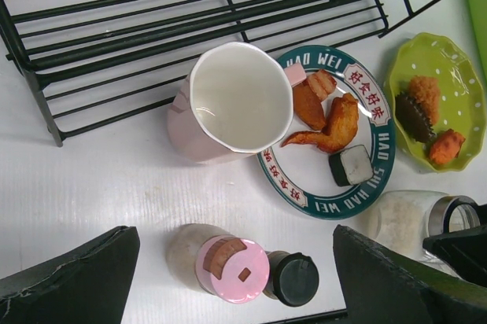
Reading the picture downward from its upper edge, which comes last, the pink-capped jar seen at <217, 261> or the pink mug seen at <231, 108>?
the pink-capped jar

In a NumPy image array indexed as img[row, col] with row 0 at the top, is the row index of the pink mug seen at <231, 108> larger than that of the pink-capped jar seen at <217, 261>?
no

